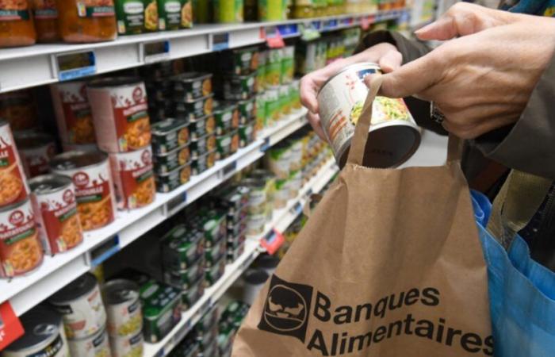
Tell me the distance from the camera to the can lid at column 77, row 159.
A: 0.643 m
B: 1.672 m
C: 1.037 m
Answer:
C
Need the can lid at column 77, row 159's length.
A: 0.137 m
B: 0.093 m
C: 0.200 m
Answer:
B
